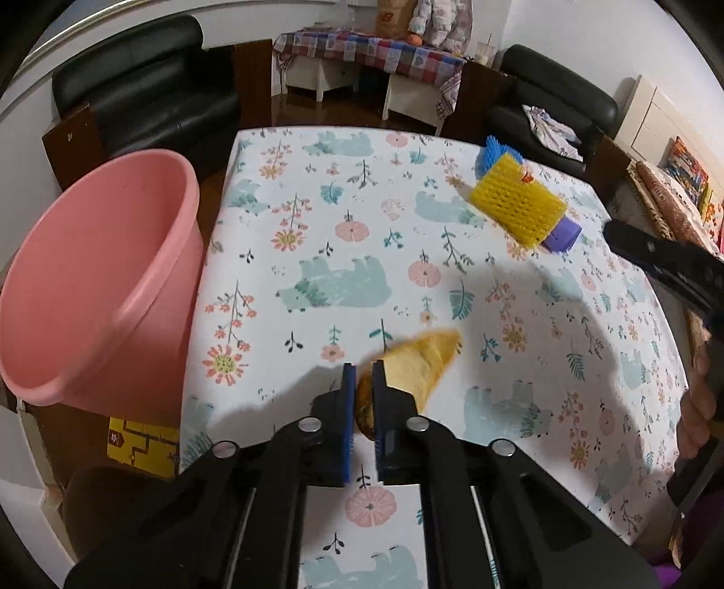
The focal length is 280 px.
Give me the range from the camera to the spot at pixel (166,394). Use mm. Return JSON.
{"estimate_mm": 155}

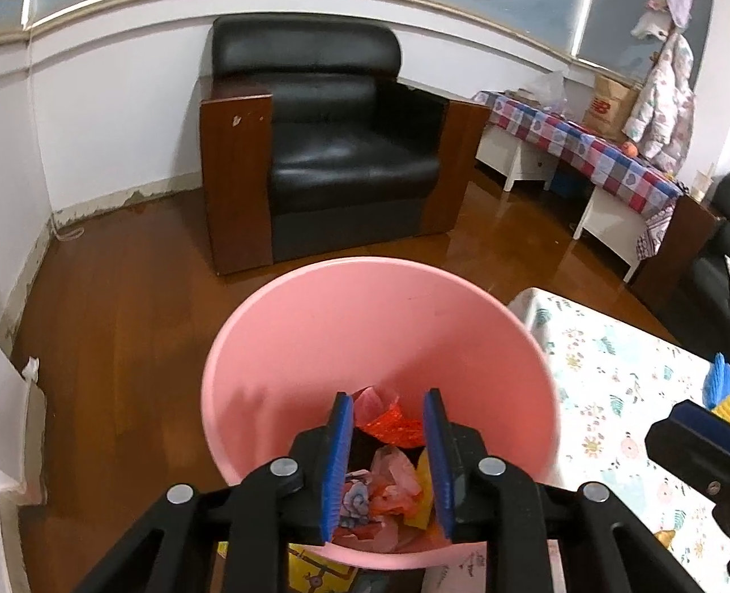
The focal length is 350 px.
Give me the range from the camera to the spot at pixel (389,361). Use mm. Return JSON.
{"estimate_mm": 332}

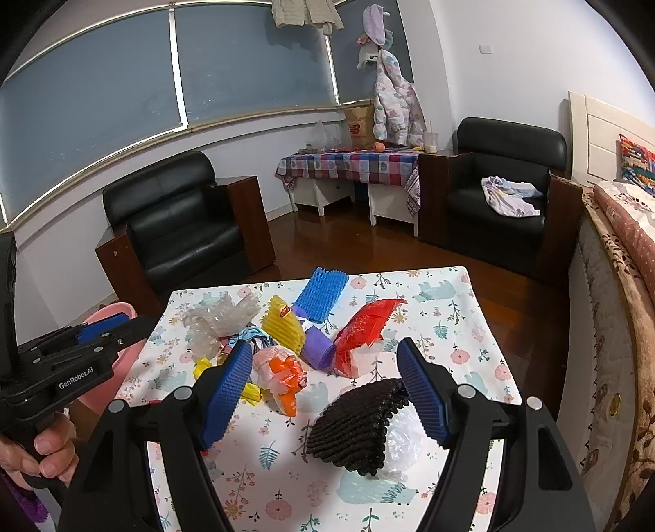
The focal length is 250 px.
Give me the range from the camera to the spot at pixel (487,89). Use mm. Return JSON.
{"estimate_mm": 1125}

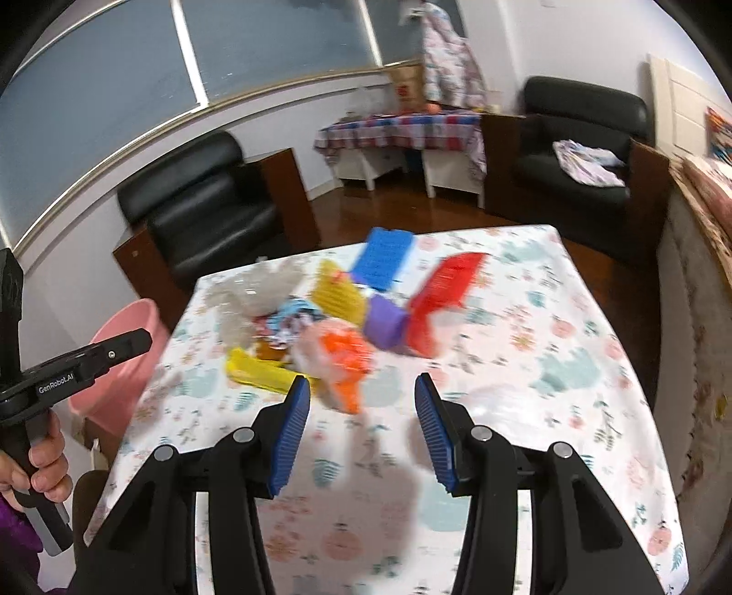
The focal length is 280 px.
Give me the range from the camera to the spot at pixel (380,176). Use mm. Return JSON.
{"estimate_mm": 2048}

